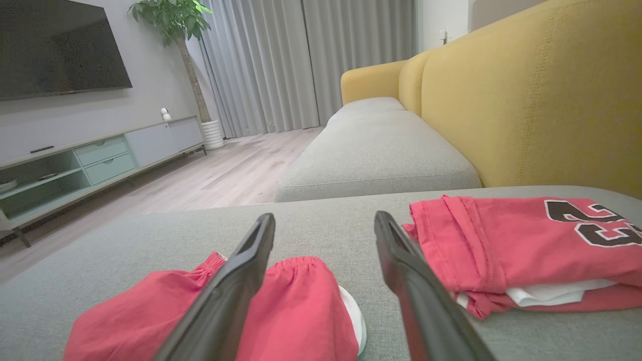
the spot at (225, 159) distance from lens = 275 cm
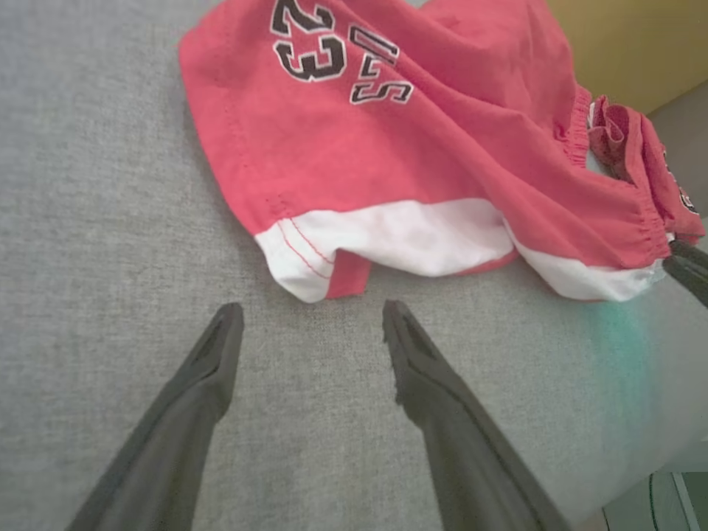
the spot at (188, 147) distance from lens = 13 cm
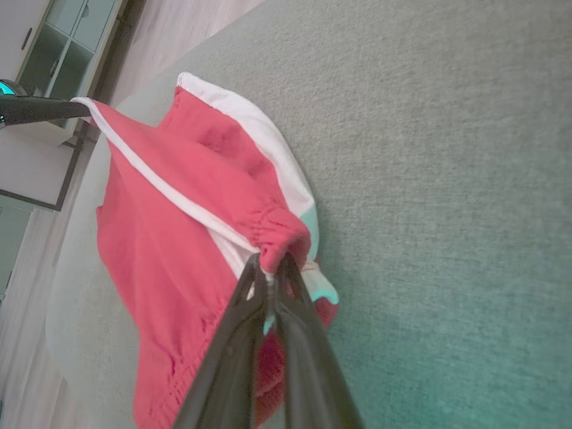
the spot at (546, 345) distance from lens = 9 cm
